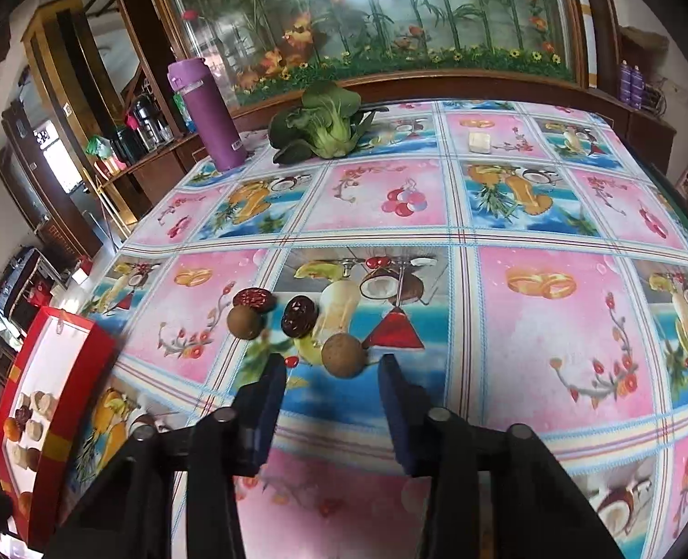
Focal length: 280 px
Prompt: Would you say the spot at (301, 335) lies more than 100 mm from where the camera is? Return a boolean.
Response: true

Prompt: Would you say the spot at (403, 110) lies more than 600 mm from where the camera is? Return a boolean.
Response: false

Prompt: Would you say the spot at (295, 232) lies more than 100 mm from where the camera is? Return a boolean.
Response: true

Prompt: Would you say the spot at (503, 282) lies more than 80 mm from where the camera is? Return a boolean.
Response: true

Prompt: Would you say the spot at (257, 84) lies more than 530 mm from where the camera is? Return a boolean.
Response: true

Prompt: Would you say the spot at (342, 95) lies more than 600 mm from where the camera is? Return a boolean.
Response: false

